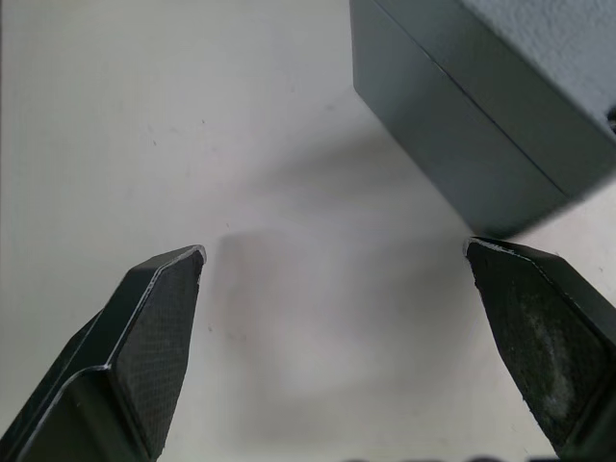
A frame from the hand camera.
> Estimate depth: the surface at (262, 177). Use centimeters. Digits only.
12.2
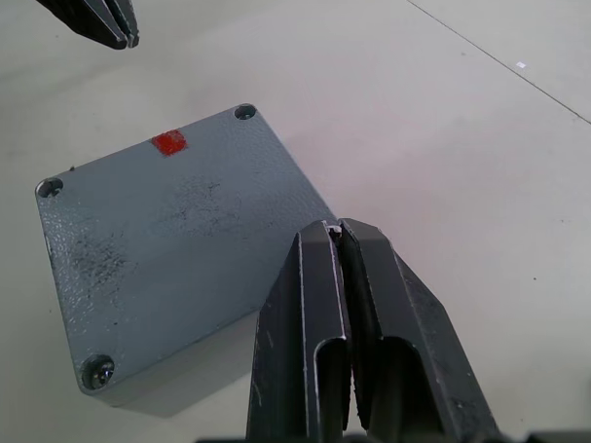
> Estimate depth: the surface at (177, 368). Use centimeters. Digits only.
10.0
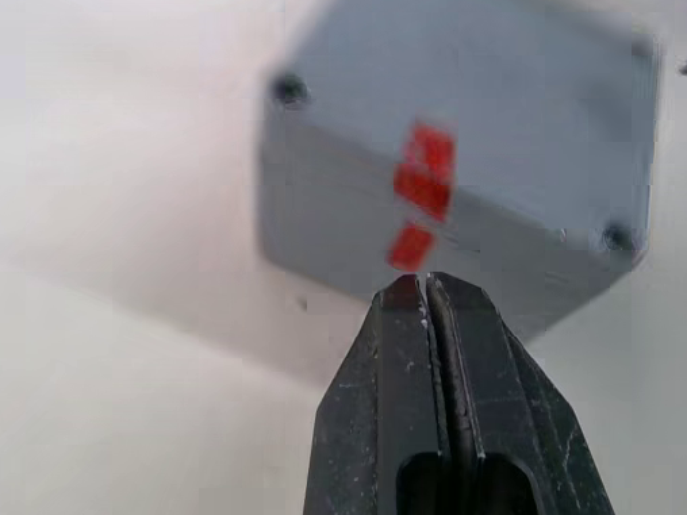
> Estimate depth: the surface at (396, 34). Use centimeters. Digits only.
11.5
